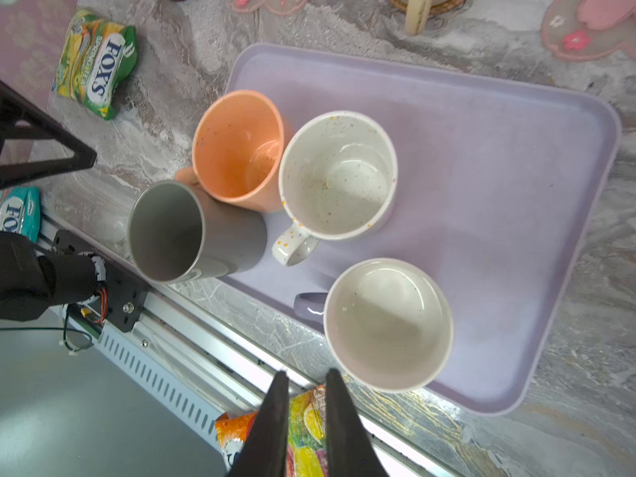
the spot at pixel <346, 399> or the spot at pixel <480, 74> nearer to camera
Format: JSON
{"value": "spot at pixel <346, 399>"}
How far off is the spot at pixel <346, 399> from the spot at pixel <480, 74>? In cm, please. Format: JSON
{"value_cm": 30.5}
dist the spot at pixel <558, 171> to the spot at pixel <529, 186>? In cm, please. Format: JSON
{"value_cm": 2.4}
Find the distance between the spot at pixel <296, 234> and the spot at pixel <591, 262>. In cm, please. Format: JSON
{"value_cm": 24.9}
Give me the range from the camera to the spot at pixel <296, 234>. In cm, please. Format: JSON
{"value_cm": 21.6}
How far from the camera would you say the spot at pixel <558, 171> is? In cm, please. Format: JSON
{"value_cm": 24.4}
